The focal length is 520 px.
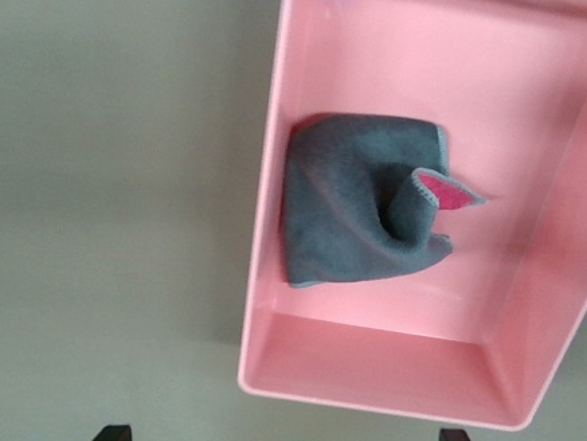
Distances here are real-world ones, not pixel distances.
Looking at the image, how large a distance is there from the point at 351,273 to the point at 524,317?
15.5cm

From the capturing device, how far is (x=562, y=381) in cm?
50.4

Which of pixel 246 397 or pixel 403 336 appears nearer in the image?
pixel 403 336

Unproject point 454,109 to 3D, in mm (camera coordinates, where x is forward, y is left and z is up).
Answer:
(405, -126, 87)

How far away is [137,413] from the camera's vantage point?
566mm

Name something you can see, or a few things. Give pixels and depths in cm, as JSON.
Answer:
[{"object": "cloth", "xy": [363, 201], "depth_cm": 38.9}]

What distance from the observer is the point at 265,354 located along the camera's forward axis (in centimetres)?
44.8

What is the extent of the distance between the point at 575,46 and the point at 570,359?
299mm

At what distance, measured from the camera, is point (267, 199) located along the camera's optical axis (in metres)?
0.354

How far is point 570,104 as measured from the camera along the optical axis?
394mm

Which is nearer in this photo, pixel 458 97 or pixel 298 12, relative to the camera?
pixel 298 12

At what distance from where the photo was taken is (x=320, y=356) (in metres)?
0.455

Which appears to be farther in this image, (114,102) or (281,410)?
(281,410)

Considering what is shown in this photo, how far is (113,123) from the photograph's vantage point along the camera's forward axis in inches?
16.99

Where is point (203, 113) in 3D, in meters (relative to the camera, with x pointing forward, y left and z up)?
(0.423, 0.071, 0.084)

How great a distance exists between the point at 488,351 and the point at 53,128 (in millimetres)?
434

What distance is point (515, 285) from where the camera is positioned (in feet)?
1.505

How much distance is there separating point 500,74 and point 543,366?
0.228 m
